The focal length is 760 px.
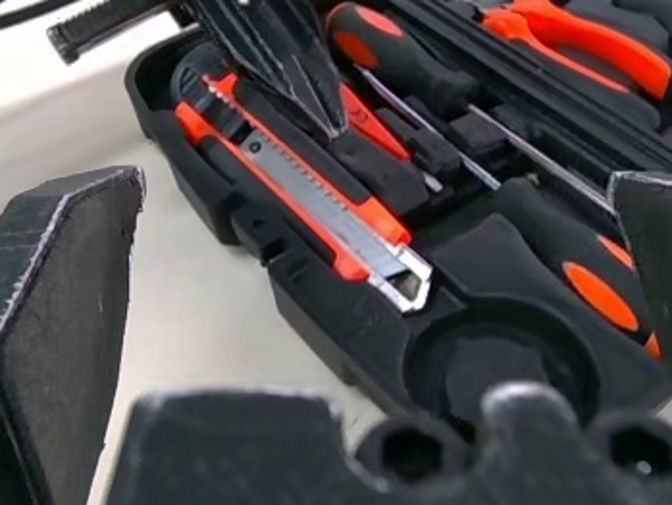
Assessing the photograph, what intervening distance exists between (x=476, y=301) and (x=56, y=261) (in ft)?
0.663

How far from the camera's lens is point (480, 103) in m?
0.339

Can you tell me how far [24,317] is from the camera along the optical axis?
6.4cm

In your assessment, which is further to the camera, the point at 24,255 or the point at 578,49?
the point at 578,49

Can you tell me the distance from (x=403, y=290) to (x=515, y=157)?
84mm

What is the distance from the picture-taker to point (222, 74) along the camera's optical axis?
0.322 m

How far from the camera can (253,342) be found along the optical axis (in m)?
0.279

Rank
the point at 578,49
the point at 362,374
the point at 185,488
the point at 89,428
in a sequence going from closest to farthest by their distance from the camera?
1. the point at 185,488
2. the point at 89,428
3. the point at 362,374
4. the point at 578,49

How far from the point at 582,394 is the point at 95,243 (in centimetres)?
19.6

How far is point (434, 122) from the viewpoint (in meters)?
0.321

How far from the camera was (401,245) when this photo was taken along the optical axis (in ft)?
0.898

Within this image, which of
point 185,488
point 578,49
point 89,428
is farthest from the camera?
point 578,49

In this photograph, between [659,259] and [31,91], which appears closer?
[659,259]

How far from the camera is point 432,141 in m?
0.308

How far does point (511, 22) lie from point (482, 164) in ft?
0.336

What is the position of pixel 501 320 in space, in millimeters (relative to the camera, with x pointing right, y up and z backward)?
(55, -22, -258)

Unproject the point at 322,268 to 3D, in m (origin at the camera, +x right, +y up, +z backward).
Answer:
(-0.005, -0.005, -0.274)

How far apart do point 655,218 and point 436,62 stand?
27.1 cm

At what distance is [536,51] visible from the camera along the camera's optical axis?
1.159 feet

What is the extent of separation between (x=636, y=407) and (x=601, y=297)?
0.053m

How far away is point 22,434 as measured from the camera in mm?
64

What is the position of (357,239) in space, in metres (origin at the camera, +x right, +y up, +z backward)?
(0.008, 0.005, -0.276)
